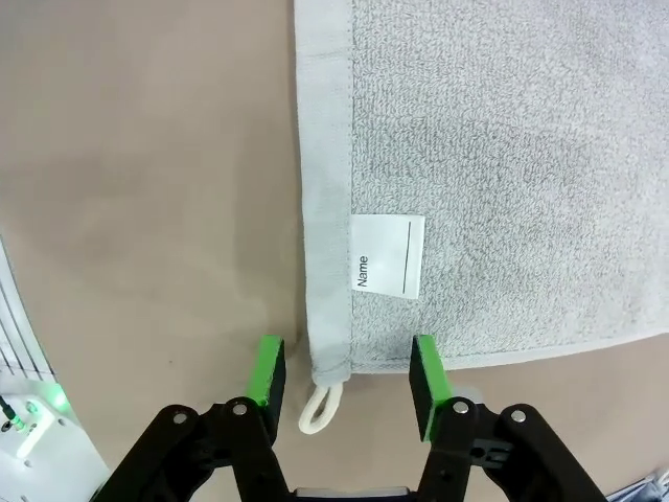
Q1. Give the depth of the spot at pixel (184, 152) relative to the camera.
[A] 0.035 meters
[B] 0.231 meters
[C] 0.123 meters
[D] 0.066 meters
A1. [C] 0.123 meters

Q2. Is the distance from the camera to the spot at pixel (107, 22) smaller than the distance from the camera to the spot at pixel (607, 142)?
[A] Yes
[B] No
A2. [A] Yes

Q3. The spot at pixel (298, 265) — depth?
[A] 0.143 meters
[B] 0.301 meters
[C] 0.207 meters
[D] 0.099 meters
A3. [A] 0.143 meters

Q4. What's the distance from my viewpoint to the spot at pixel (566, 474)?
[A] 0.125 meters
[B] 0.403 meters
[C] 0.070 meters
[D] 0.224 meters
A4. [C] 0.070 meters

Q5. Distance of the spot at pixel (81, 205) from the lens?
[A] 0.129 meters
[B] 0.245 meters
A5. [A] 0.129 meters

Q6. How far would I have to move to get from the spot at pixel (298, 265) to the spot at pixel (107, 22) in a straight line?
[A] 0.120 meters
[B] 0.263 meters
A6. [A] 0.120 meters

Q7. Depth estimate for the spot at pixel (627, 287), please.
[A] 0.225 meters
[B] 0.153 meters
A7. [B] 0.153 meters

